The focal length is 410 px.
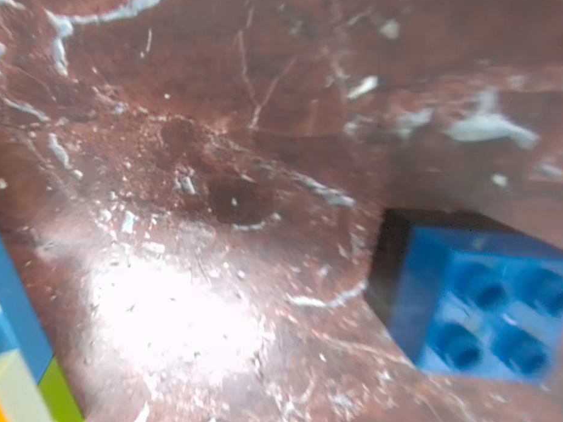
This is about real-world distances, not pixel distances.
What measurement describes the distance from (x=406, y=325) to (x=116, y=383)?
0.104 m

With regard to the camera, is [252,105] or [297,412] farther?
[297,412]

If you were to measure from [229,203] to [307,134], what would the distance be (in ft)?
0.101

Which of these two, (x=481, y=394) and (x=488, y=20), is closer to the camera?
(x=488, y=20)

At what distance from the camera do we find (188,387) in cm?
15.2

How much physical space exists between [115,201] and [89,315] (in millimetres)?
42

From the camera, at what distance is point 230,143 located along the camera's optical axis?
133mm

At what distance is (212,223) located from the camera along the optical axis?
138 mm

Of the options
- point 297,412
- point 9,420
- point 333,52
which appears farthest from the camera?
point 297,412

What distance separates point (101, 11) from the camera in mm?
115

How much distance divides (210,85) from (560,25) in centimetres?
9.7

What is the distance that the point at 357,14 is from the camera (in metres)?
0.132

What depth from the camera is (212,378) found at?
0.502 ft

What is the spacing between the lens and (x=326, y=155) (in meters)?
0.140

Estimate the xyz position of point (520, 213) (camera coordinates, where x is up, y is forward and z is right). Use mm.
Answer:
(-2, 158, 72)

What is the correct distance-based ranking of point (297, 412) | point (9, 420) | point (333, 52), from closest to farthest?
point (9, 420) → point (333, 52) → point (297, 412)

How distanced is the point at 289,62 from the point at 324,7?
0.051ft

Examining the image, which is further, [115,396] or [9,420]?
[115,396]

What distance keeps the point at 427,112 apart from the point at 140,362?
124mm

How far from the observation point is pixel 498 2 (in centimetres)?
14.0

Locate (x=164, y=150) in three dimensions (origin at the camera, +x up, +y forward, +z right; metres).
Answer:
(0.018, 0.129, -0.038)

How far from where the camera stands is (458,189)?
6.00 inches

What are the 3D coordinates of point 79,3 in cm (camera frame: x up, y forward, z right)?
(5.6, 11.3, -5.8)
